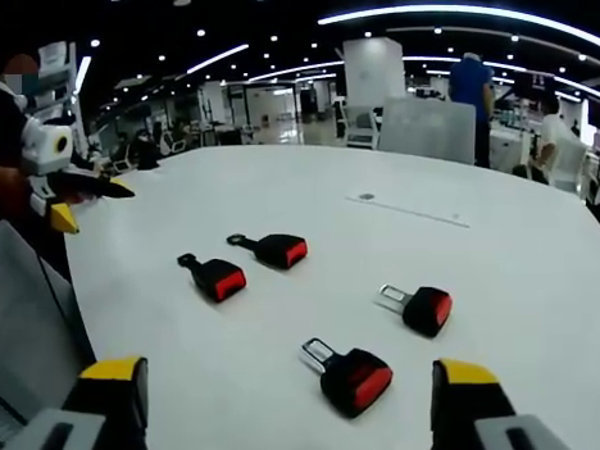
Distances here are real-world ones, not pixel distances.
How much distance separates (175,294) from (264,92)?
647.5cm

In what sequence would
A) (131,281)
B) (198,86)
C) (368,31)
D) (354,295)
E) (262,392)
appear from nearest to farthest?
(262,392) < (354,295) < (131,281) < (368,31) < (198,86)

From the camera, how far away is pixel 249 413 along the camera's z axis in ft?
0.599

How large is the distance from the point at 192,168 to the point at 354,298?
3.555 feet

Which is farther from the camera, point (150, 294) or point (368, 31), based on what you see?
point (368, 31)

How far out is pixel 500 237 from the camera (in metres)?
0.409

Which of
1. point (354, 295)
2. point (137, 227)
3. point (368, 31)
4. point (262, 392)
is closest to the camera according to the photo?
point (262, 392)

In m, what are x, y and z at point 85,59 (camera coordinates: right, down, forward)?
(-3.473, -2.896, 2.779)

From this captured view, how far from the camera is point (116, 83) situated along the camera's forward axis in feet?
15.207

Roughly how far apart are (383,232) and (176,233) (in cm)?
40.7

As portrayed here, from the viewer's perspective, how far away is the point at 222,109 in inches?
235.55

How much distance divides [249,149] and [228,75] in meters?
5.715

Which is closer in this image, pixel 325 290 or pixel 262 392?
pixel 262 392

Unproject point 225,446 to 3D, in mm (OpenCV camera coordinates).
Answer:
(-55, 173, 152)

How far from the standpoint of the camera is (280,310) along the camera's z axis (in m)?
0.302

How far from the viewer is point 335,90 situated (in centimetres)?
574.0

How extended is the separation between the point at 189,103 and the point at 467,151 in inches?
258.60

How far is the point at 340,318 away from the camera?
0.283m

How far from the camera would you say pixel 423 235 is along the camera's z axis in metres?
0.440

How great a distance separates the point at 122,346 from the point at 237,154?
1249 millimetres

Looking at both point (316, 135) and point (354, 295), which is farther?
point (316, 135)

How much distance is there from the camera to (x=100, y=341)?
0.247 m

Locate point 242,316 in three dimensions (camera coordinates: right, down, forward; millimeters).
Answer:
(-66, 106, 297)
